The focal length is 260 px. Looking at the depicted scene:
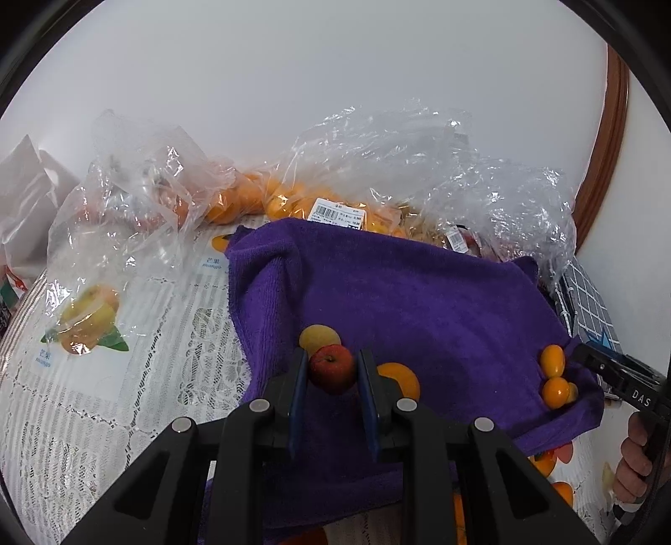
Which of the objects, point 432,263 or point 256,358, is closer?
point 256,358

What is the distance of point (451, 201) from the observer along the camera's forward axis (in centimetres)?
30.7

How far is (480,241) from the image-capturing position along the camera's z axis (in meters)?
0.300

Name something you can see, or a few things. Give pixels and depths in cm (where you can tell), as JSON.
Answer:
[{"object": "orange", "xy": [399, 379]}, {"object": "small red apple", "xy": [331, 368], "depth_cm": 10.9}, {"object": "purple towel", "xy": [411, 305], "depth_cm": 22.4}, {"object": "lace tablecloth", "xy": [125, 377]}, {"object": "yellow-green fruit", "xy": [318, 338], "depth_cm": 14.8}]

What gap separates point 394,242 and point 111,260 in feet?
0.874

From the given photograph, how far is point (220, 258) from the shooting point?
0.700 ft

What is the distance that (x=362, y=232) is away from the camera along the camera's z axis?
9.29 inches

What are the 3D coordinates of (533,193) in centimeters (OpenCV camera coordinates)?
(27.6, -13.2, 25.2)

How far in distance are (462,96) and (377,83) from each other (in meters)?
0.144

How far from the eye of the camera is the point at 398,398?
8.1 centimetres

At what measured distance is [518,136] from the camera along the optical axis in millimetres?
320

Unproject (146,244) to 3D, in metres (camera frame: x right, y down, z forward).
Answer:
(-0.161, -0.040, 0.181)

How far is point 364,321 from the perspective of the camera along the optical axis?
0.640 feet

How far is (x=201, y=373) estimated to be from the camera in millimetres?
134

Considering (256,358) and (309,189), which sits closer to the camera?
(256,358)

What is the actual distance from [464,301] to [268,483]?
251mm

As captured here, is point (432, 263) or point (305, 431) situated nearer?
point (305, 431)

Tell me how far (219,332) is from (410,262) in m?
0.188
